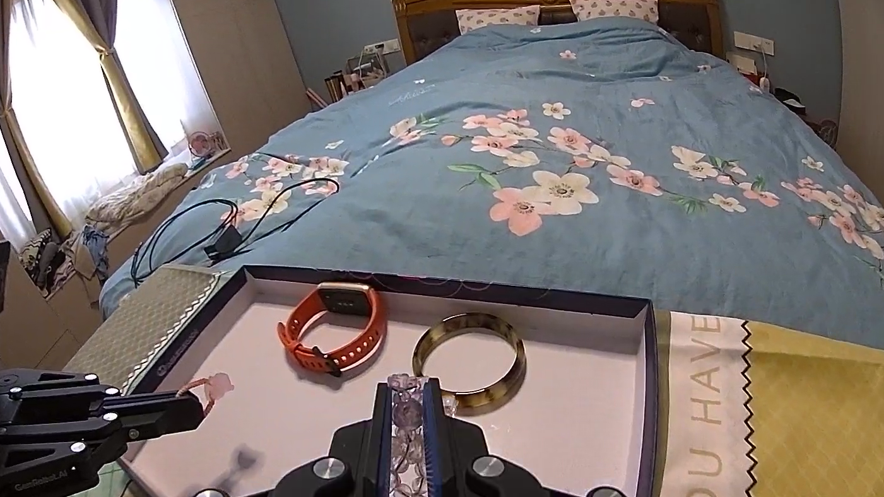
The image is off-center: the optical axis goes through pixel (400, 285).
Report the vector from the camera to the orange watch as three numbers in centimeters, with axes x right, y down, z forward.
(-4.8, -0.2, 26.1)
